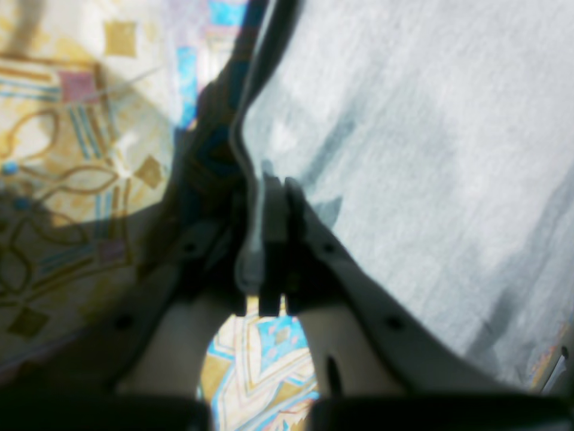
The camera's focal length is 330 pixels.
Input: Depth to the spot at pixel (360, 248), please. (in inches) Return JSON.
Output: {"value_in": 6.8}
Input: Between the spot at pixel (137, 245) and the spot at pixel (475, 84), which is at greater depth? Return JSON.
Output: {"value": "spot at pixel (475, 84)"}
Input: need distance the spot at pixel (2, 172) to the spot at pixel (363, 175)
(in inches) Return JSON.
Output: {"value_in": 5.2}
Input: Distance between the spot at pixel (383, 215) and the spot at pixel (360, 248) please
(in inches) Return JSON.
Output: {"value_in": 0.9}
